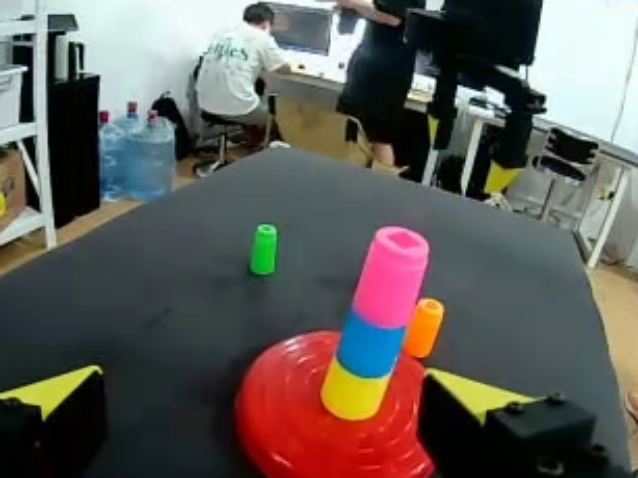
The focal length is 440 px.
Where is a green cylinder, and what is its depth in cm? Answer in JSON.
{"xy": [267, 235], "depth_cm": 49.2}
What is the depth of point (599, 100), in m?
2.306
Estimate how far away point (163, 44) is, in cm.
270.1
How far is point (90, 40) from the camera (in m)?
2.210
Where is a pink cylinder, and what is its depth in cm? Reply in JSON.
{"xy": [400, 252], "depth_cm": 24.1}
